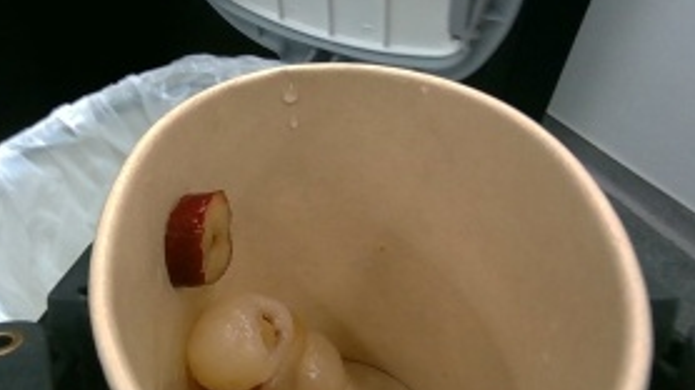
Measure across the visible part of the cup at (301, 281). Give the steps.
Actual size ≈ 7.2 cm
Edges: (91, 281), (643, 281)
Size in the image = 643 − 91 = 552 px
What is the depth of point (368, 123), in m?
0.114
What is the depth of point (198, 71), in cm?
32.0
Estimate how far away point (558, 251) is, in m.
0.086
